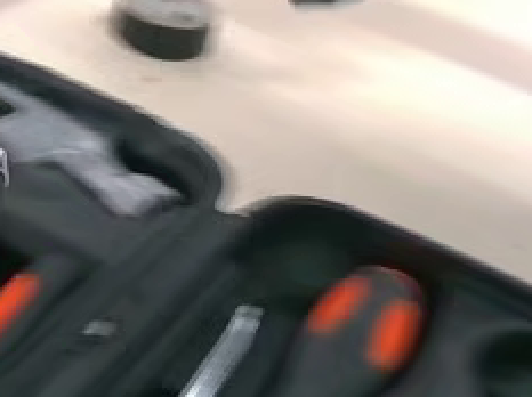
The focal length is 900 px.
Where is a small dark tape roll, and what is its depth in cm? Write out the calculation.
Position in the image: (160, 23)
Endpoints: (111, 14), (211, 30)
Apparent size = sqrt((211 - 111)^2 + (30 - 14)^2) = 101 px
Physical size ≈ 5.0 cm
Depth = focal length * physical size / apparent size = 900 * 5.0 / 101 = 44.6 cm
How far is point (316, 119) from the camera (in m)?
0.403
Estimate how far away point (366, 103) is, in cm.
42.8
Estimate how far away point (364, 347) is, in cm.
23.6
